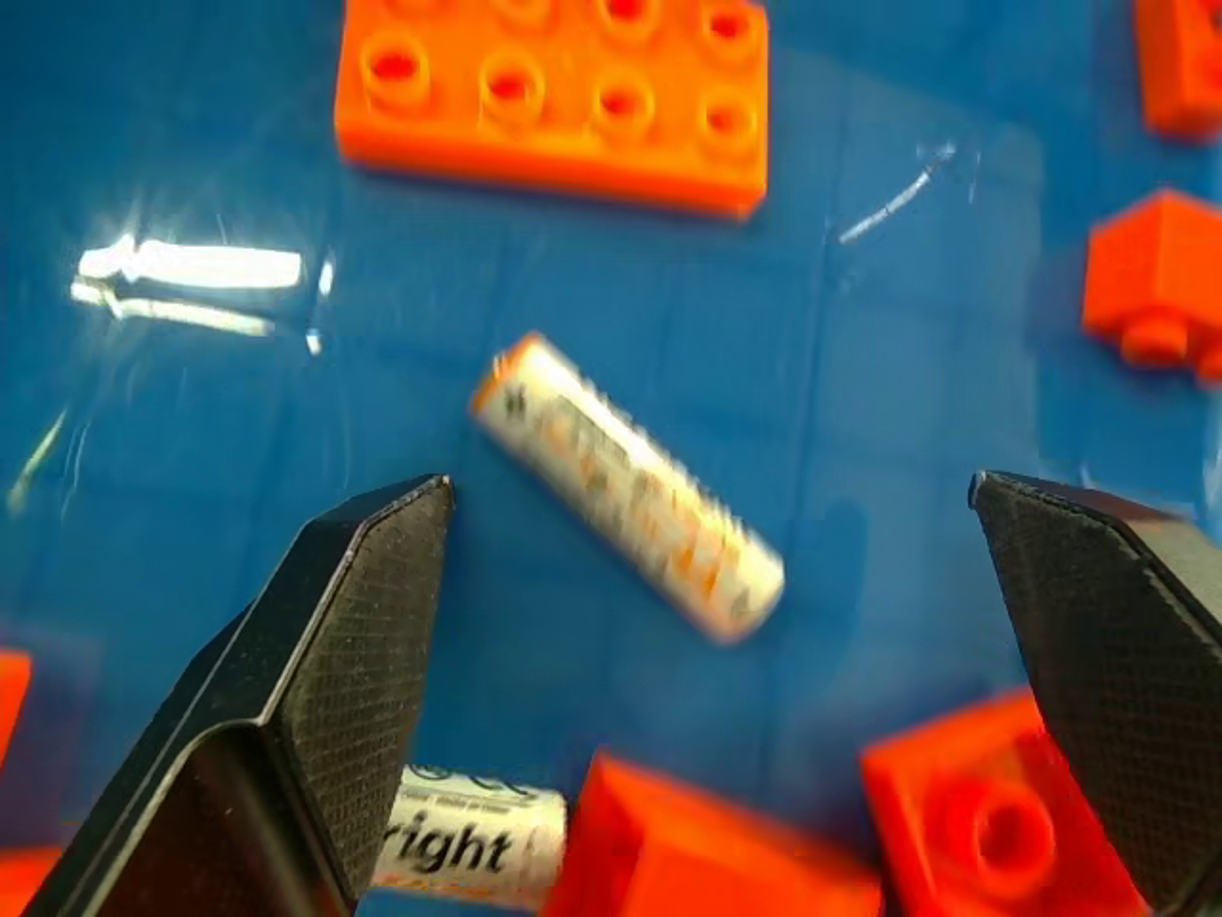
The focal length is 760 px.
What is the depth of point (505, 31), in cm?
10.5
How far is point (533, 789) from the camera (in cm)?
10.0
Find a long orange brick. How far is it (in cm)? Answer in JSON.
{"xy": [556, 98], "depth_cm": 10.6}
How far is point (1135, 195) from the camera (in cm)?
13.9
